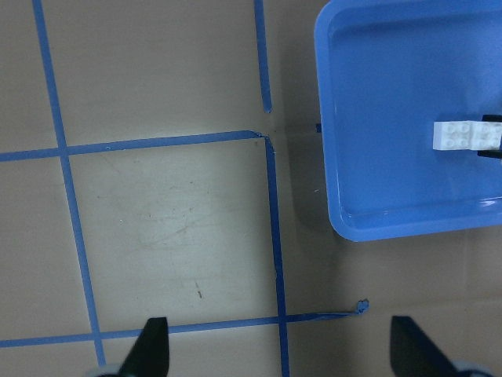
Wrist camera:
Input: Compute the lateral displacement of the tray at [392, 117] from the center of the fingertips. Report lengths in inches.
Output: 5.8 in to the right
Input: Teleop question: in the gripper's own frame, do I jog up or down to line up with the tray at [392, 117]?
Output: up
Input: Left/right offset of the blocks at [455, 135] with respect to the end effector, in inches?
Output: 8.4 in to the right
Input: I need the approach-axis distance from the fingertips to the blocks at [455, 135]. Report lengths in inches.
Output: around 10.3 in
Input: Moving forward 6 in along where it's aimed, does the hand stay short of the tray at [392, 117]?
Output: yes
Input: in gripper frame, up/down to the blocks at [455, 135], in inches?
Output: 3.5 in up
